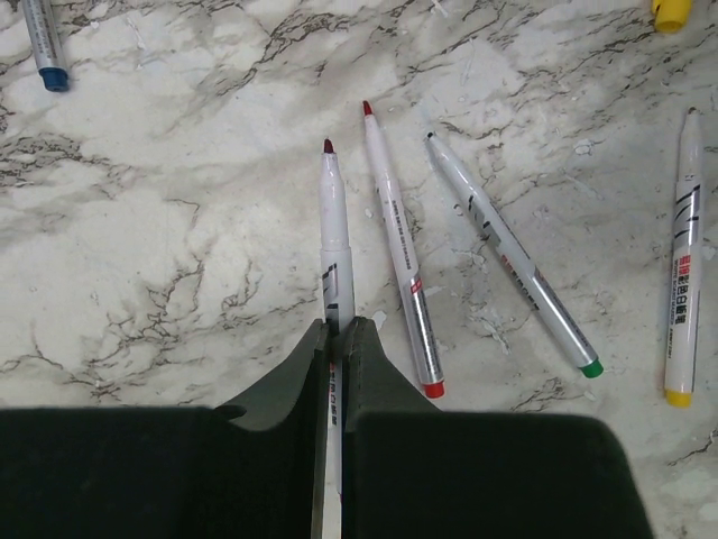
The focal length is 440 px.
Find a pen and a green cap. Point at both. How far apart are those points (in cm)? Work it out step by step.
Pen: at (497, 233), depth ≈ 18.9 cm
Green cap: at (591, 371), depth ≈ 19.3 cm
Difference across the image ≈ 7.4 cm
Depth difference = 19.3 − 18.9 = 0.4 cm
Distance = √(difference across the image² + depth difference²) = √(7.4² + 0.4²) = 7.4 cm
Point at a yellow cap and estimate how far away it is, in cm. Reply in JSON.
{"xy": [679, 399], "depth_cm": 19.4}
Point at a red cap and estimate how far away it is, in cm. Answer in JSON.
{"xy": [434, 390], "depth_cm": 19.8}
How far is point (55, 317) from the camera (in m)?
0.213
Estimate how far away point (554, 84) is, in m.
0.191
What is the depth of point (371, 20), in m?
0.192
